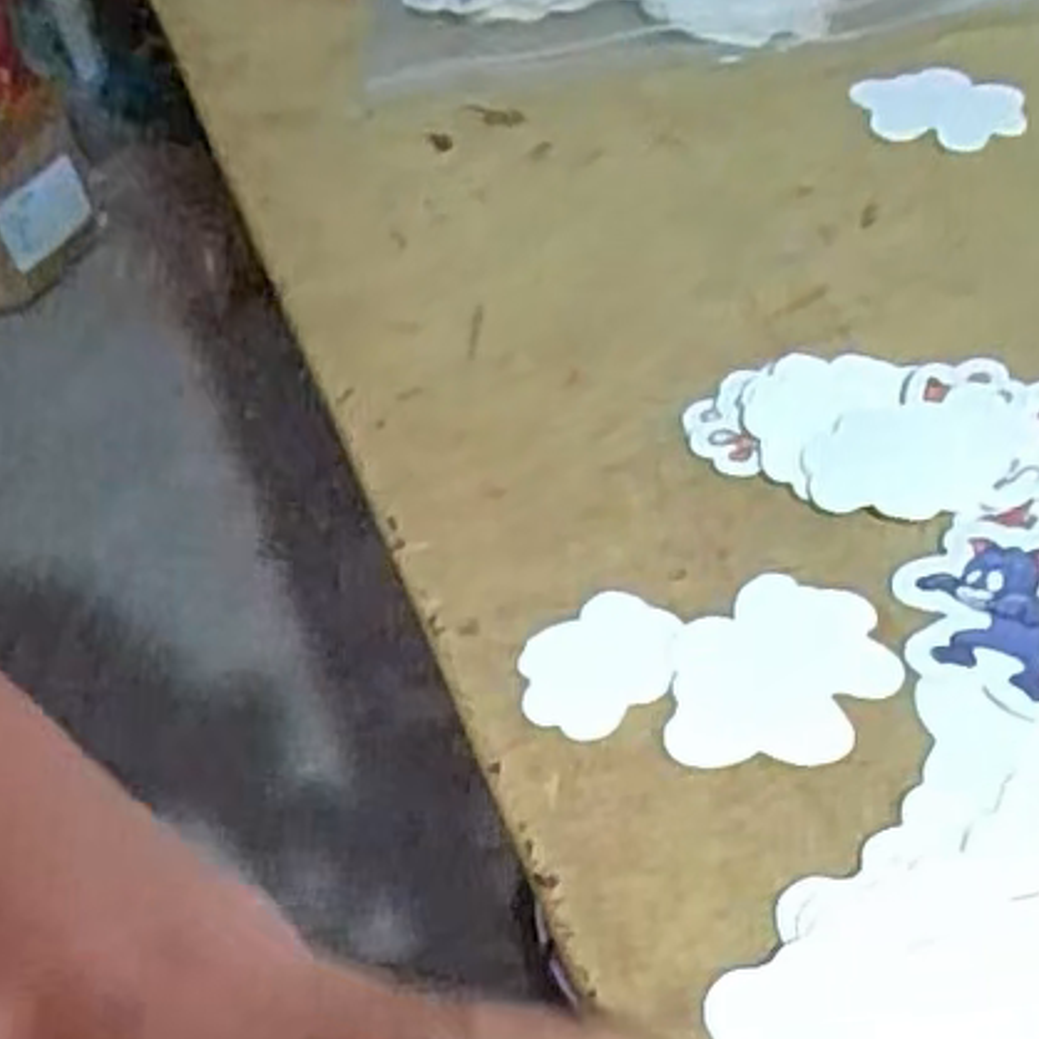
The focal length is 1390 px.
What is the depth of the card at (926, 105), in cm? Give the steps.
Opposite edges: (848, 95), (1027, 122)
Actual span ≈ 6.6 cm
Apparent span = √((1027 − 848)² + (122 − 95)²) = 181 px
Depth = focal length × actual span ÷ apparent span = 1390 × 6.6 ÷ 181 = 50.7 cm
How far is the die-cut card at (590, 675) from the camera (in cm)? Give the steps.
Opposite edges: (526, 718), (679, 617)
Actual span ≈ 4.5 cm
Apparent span = √((679 − 526)² + (718 − 617)²) = 183 px
Depth = focal length × actual span ÷ apparent span = 1390 × 4.5 ÷ 183 = 34.2 cm
